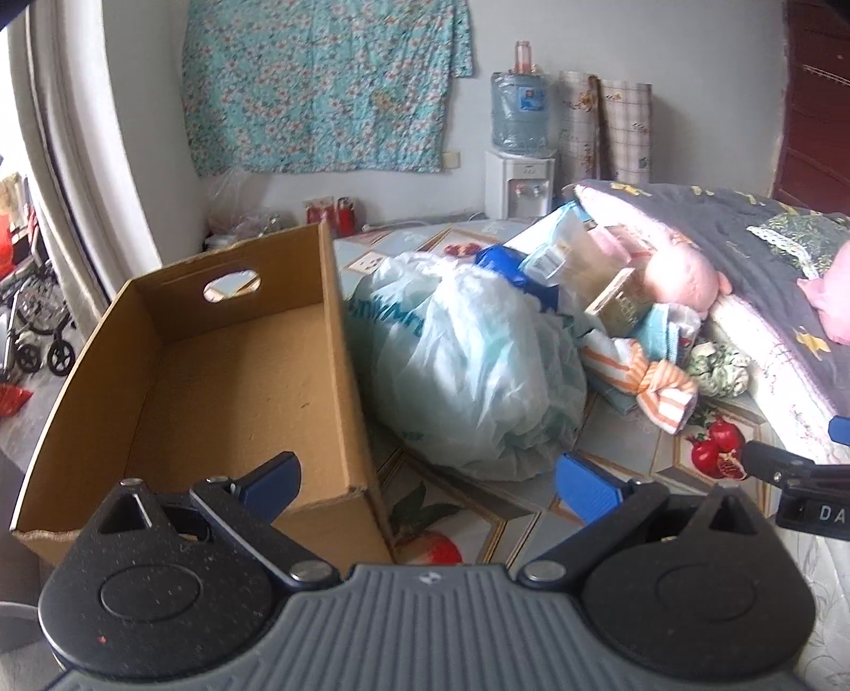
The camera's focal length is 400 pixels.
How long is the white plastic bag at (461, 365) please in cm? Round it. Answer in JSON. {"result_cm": 24}
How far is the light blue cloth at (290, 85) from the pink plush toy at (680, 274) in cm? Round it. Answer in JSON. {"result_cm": 178}
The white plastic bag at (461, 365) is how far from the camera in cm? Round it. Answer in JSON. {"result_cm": 28}
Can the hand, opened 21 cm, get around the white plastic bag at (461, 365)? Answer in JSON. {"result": true}
